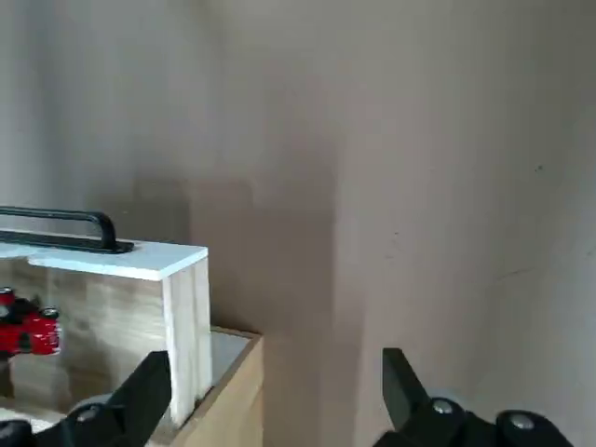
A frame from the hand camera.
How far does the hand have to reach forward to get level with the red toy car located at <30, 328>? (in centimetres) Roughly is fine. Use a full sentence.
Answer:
For the fingertips to be even with the red toy car located at <30, 328>, the arm must advance 22 cm.
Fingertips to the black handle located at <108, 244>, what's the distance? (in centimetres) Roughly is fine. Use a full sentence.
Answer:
The straight-line distance between the gripper tips and the black handle located at <108, 244> is 26 cm.
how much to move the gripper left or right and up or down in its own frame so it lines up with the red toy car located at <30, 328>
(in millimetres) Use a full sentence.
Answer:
To center the red toy car located at <30, 328> on the tool axis, the gripper moves 278 mm to the left and 81 mm down.
